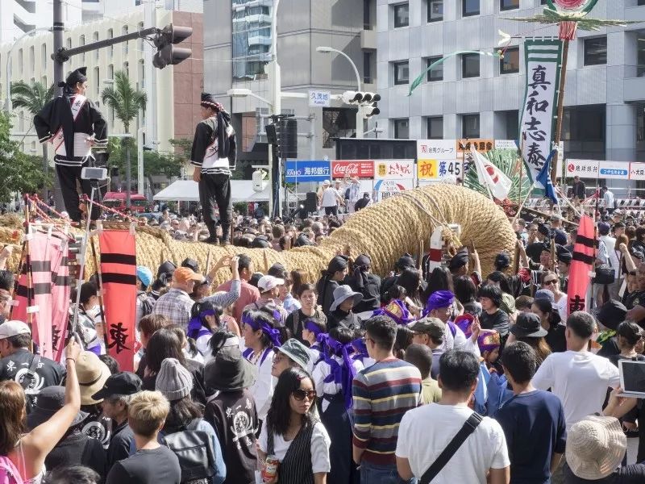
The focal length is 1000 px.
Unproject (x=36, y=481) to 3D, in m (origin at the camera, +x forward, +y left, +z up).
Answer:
(4.38, 1.25, -1.05)

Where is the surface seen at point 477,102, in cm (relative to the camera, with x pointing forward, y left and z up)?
(5266, -819, 738)

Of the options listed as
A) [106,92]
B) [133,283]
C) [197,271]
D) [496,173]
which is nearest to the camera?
[133,283]

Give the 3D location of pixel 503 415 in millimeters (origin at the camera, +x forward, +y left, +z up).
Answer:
(5293, -960, -918)

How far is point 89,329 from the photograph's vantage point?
24.7ft

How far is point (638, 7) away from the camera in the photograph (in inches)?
1784

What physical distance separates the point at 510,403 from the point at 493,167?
1432 centimetres

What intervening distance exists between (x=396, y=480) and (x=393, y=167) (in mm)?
21831

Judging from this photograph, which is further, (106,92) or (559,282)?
(106,92)

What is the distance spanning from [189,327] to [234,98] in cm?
6131

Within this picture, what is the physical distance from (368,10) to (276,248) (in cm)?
5523

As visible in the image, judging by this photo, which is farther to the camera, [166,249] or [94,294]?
[166,249]

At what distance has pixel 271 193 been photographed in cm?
2464

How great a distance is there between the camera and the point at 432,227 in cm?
1378

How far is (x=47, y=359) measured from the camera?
604 centimetres

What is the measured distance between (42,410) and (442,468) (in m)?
1.99

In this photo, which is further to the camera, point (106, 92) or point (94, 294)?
point (106, 92)

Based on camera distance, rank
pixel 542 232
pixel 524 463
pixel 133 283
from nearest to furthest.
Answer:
1. pixel 524 463
2. pixel 133 283
3. pixel 542 232

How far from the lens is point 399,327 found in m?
6.56

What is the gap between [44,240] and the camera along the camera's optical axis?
7.11 meters

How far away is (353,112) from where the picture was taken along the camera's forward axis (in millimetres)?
65062

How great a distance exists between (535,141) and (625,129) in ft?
107

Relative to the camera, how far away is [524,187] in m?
21.5
